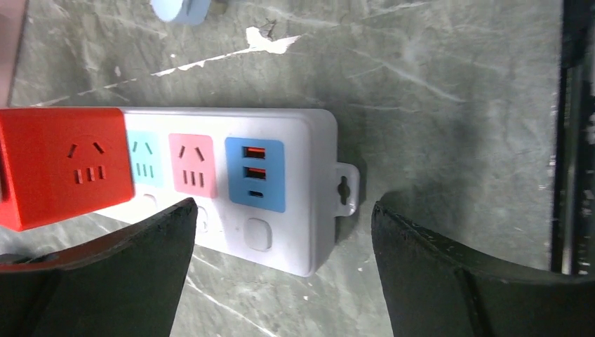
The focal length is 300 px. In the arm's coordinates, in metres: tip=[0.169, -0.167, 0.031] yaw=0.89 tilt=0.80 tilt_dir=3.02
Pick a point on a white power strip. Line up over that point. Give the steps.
White power strip: pixel (308, 175)
Where the gripper would land: (284, 205)
Gap right in the image ≈ 0.016 m
Gap up in the image ≈ 0.019 m
Image right, in the arm's axes = (cos(yaw), sin(yaw)) = (cos(0.89), sin(0.89)) = (0.629, 0.777)
Image up, in the arm's axes = (-sin(yaw), cos(yaw)) = (-0.777, 0.629)
Move = gap right × image right + gap up × image up = 0.016 × (0.629, 0.777) + 0.019 × (-0.777, 0.629) = (-0.005, 0.024) m
New position = tip + move = (0.169, -0.167) + (-0.005, 0.024) = (0.164, -0.143) m
Length of the move = √((-0.005)² + 0.024²) = 0.025 m
Lined up before the move (within 0.02 m)? 0.025 ≥ 0.02, so no
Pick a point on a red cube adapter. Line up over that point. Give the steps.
Red cube adapter: pixel (63, 165)
Where the gripper would land: (284, 205)
Gap right in the image ≈ -0.107 m
Gap up in the image ≈ 0.016 m
Image right, in the arm's axes = (cos(yaw), sin(yaw)) = (cos(0.89), sin(0.89)) = (0.629, 0.777)
Image up, in the arm's axes = (-sin(yaw), cos(yaw)) = (-0.777, 0.629)
Move = gap right × image right + gap up × image up = -0.107 × (0.629, 0.777) + 0.016 × (-0.777, 0.629) = (-0.080, -0.073) m
New position = tip + move = (0.169, -0.167) + (-0.080, -0.073) = (0.089, -0.240) m
Length of the move = √((-0.080)² + (-0.073)²) = 0.108 m
Lined up before the move (within 0.02 m)? 0.108 ≥ 0.02, so no
